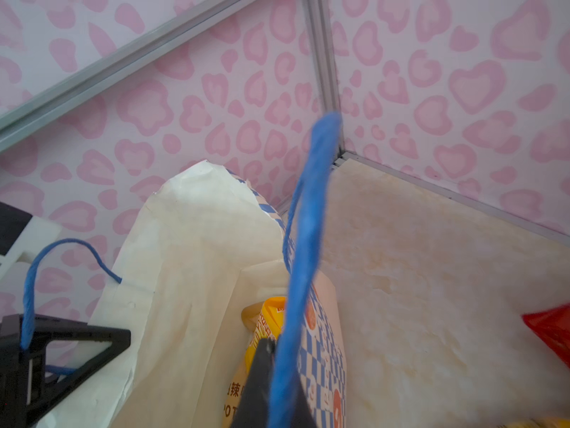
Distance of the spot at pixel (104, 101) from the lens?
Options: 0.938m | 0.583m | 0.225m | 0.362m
0.362m

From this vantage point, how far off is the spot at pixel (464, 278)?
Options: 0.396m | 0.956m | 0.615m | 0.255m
0.396m

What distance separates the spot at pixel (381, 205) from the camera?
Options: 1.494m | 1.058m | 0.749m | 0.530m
0.530m

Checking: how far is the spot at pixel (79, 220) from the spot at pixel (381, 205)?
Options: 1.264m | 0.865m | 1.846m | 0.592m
0.592m

